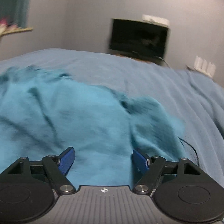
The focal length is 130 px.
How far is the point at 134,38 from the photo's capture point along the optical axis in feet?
4.710

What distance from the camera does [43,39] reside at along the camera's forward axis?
1.708m

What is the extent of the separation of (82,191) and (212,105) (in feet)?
1.526

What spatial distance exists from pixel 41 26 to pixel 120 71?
80.41 inches

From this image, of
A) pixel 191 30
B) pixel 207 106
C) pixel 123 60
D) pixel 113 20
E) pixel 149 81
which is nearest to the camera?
pixel 207 106

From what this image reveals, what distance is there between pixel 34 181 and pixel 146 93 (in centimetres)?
34.4

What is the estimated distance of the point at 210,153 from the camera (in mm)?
180

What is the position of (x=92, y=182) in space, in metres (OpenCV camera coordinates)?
(-0.021, 0.080, 0.129)

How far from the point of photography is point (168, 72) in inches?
23.20

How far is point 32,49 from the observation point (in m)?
1.623

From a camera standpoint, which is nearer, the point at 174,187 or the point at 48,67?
the point at 174,187

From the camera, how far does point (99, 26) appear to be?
5.551 ft

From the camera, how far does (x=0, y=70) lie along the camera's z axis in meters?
0.450

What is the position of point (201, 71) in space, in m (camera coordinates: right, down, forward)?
(1.062, -0.499, 1.189)

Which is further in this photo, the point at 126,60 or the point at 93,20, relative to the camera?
the point at 93,20

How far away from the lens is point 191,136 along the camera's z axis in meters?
0.207

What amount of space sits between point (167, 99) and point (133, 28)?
1.466 m

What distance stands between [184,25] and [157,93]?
1519 mm

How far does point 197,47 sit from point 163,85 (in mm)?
1351

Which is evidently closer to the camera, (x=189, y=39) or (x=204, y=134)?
(x=204, y=134)

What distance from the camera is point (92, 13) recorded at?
1.622 metres

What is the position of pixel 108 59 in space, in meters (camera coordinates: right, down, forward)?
(-0.016, -0.287, 0.655)

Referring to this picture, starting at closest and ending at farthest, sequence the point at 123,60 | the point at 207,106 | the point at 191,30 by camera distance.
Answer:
1. the point at 207,106
2. the point at 123,60
3. the point at 191,30
